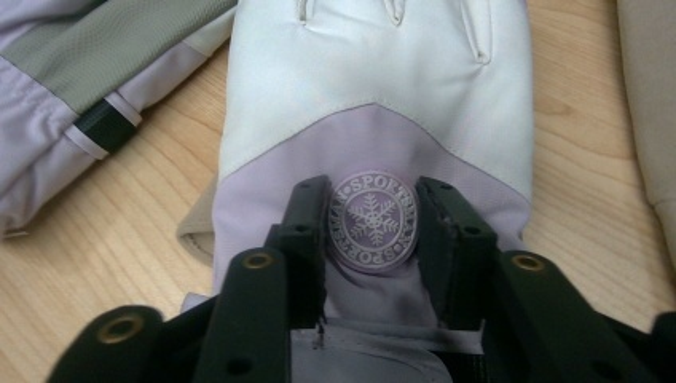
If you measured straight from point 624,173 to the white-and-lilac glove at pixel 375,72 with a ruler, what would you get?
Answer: Approximately 0.103 m
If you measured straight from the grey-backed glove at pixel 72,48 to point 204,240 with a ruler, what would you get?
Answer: Approximately 0.098 m
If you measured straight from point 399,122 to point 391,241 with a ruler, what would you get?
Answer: Approximately 0.034 m
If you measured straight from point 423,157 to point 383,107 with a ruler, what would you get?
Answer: Approximately 0.023 m
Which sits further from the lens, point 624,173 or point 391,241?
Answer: Point 624,173
